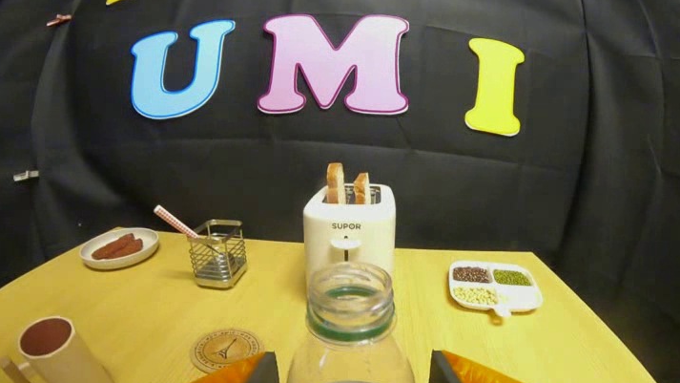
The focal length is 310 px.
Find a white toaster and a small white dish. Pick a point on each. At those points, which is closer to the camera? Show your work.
White toaster: pixel (347, 228), depth ≈ 36.7 cm
Small white dish: pixel (102, 264), depth ≈ 48.1 cm
Depths: 36.7 < 48.1
Answer: white toaster
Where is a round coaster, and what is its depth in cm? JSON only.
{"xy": [229, 345], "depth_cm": 30.5}
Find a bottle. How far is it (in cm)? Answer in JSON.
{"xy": [352, 373], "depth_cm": 11.4}
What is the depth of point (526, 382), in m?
0.256
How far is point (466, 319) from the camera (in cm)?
37.9
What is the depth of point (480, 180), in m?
0.690
